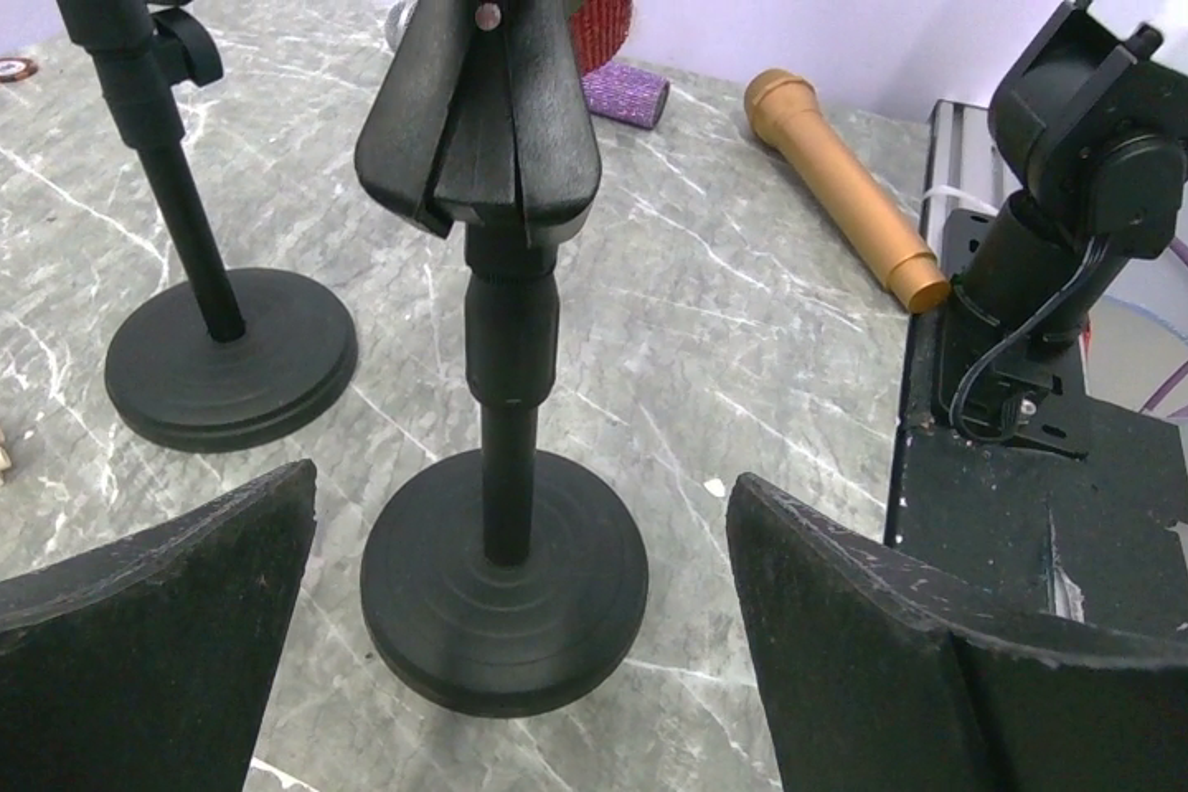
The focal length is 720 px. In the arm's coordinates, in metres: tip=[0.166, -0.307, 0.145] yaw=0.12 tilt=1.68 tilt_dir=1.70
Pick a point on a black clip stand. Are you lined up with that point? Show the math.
Black clip stand: at (223, 375)
Spot straight below the gripper: (515, 724)
Gap right in the image ≈ -0.138 m
Gap up in the image ≈ 0.140 m
Image right, in the arm's axes = (cos(yaw), sin(yaw)) = (cos(0.12), sin(0.12)) = (0.993, 0.120)
Image up, in the arm's axes = (-sin(yaw), cos(yaw)) = (-0.120, 0.993)
Move = gap right × image right + gap up × image up = -0.138 × (0.993, 0.120) + 0.140 × (-0.120, 0.993) = (-0.154, 0.122) m
Target = tip + move = (0.166, -0.307) + (-0.154, 0.122) = (0.012, -0.185) m
Length of the move = √((-0.154)² + 0.122²) = 0.196 m
Lined up (within 0.02 m)? 0.196 ≥ 0.02, so no
